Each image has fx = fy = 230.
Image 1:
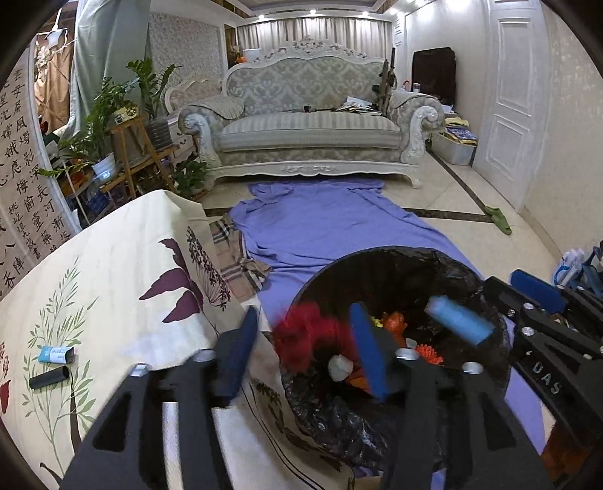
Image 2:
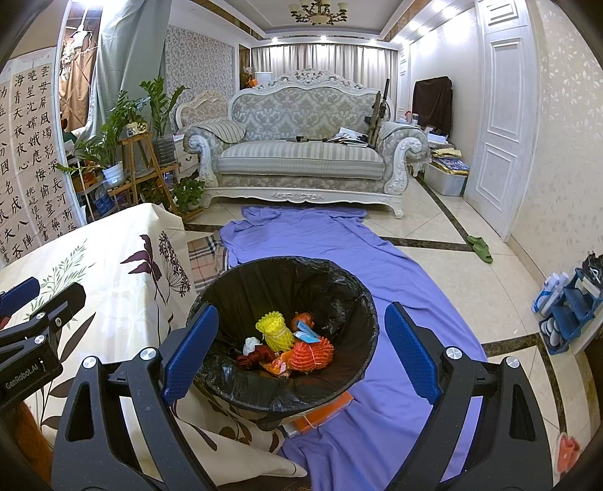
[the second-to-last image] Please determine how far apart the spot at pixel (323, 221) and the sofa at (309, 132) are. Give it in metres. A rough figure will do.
0.6
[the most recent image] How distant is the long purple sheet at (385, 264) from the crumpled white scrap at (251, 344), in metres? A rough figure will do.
1.0
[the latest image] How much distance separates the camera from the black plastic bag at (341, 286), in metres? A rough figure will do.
0.4
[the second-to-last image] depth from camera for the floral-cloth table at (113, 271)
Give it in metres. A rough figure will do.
0.2
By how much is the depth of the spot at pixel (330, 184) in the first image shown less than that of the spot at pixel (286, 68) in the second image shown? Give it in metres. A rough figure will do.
3.0
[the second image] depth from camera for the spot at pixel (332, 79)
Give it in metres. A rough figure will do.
1.9
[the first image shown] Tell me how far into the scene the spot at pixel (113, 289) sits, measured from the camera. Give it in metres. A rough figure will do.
0.2
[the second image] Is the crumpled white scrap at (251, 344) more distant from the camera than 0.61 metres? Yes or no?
no
